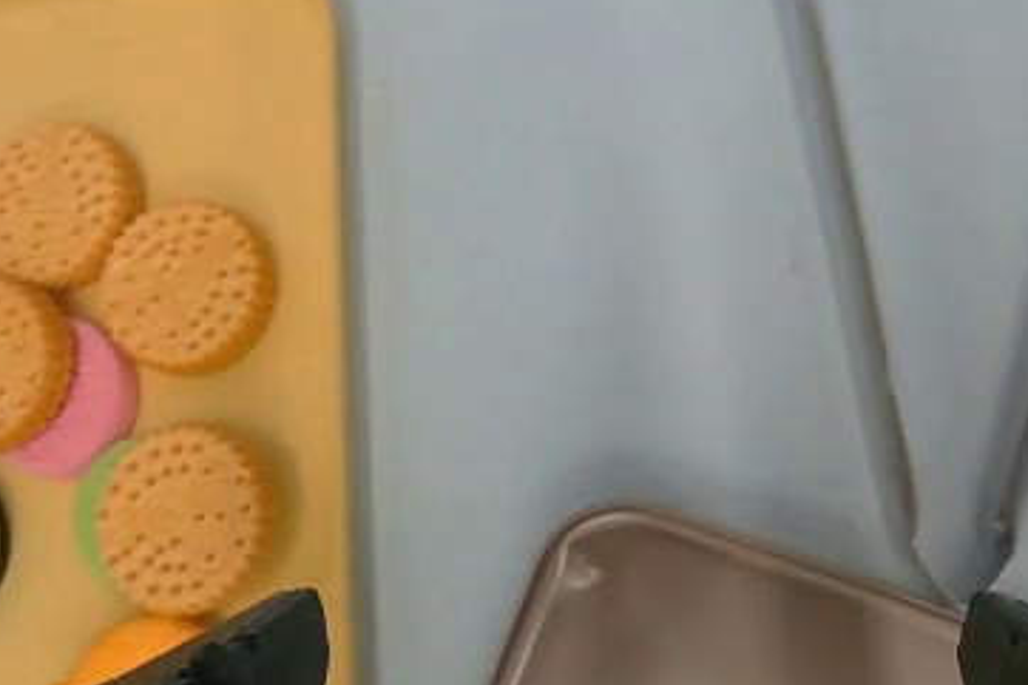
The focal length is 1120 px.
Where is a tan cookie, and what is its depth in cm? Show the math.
Location: (191, 274)
Edges: (187, 203), (187, 373)
Size in pixels = 373 − 203 = 170 px
Physical size ≈ 4.6 cm
Depth = focal length × physical size / size in pixels = 1120 × 4.6 / 170 = 30.3 cm
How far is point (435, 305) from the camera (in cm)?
29.2
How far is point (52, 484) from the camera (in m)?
0.303
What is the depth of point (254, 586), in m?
0.282
